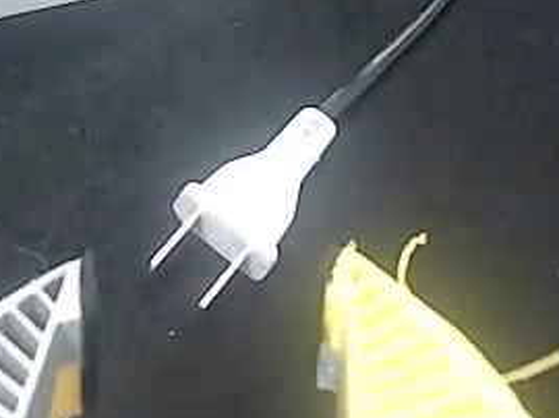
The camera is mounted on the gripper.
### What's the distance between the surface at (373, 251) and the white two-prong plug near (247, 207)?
roughly 3.4 cm

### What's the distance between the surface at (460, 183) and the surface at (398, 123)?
roughly 2.0 cm

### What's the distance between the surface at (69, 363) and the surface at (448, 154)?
roughly 12.7 cm

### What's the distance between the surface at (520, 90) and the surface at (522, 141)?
roughly 1.5 cm

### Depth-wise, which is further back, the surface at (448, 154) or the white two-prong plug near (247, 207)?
the surface at (448, 154)

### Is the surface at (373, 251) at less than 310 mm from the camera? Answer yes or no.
yes

